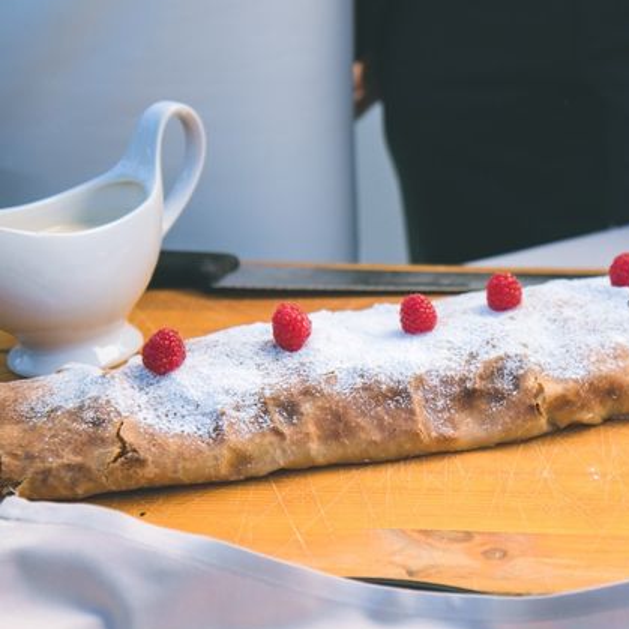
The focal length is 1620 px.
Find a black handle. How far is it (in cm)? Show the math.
Location: (191, 269)
Edge pixels: (153, 273), (239, 263)
Span in pixels = sqrt((239 - 153)^2 + (273 - 263)^2) = 87 px
Real span ≈ 5.5 cm
Distance = focal length * real span / span in pixels = 1620 * 5.5 / 87 = 102.4 cm
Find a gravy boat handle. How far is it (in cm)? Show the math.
Location: (152, 155)
Edge pixels: (164, 233), (165, 101)
Span in pixels = sqrt((165 - 164)^2 + (233 - 101)^2) = 132 px
Real span ≈ 7.9 cm
Distance = focal length * real span / span in pixels = 1620 * 7.9 / 132 = 97.0 cm
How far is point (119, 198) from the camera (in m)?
0.963
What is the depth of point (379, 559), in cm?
80.7
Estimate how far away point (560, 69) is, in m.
1.253
